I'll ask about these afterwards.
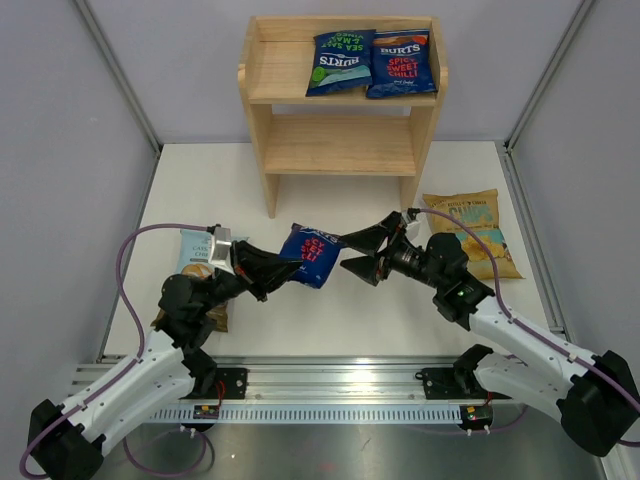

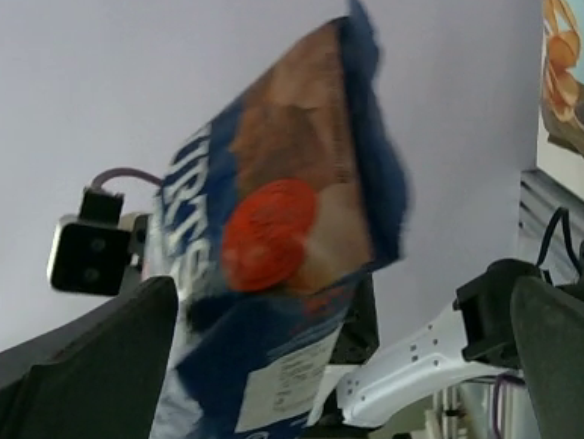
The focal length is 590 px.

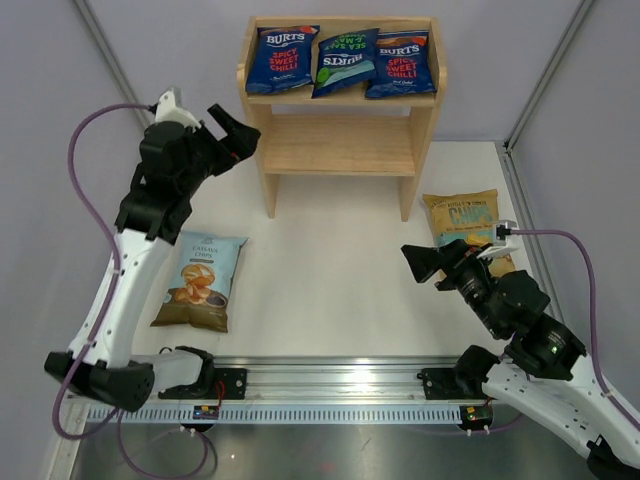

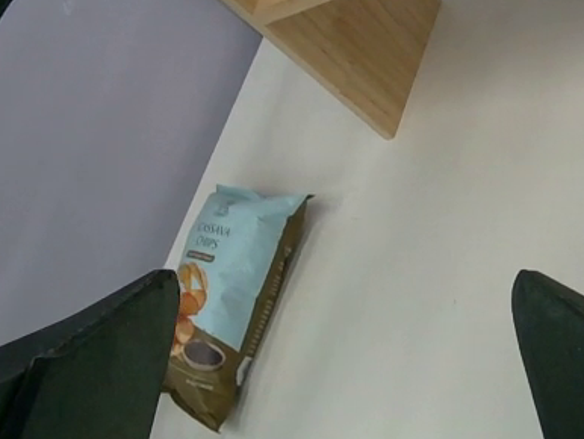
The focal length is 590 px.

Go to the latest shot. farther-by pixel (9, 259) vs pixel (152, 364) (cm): 68.5
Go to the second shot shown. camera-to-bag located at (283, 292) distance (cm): 14.5
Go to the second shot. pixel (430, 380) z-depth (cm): 53.8
